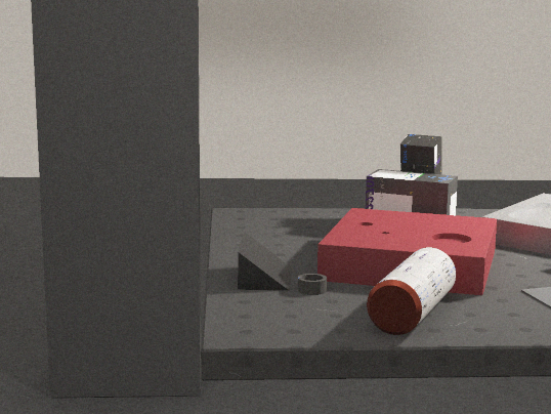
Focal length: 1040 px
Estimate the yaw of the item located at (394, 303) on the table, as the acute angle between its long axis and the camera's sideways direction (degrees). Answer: 66°
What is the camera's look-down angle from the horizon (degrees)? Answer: 13°
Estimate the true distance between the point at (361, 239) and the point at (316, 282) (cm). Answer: 9.3 cm
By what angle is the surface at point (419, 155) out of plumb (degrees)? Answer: 12°
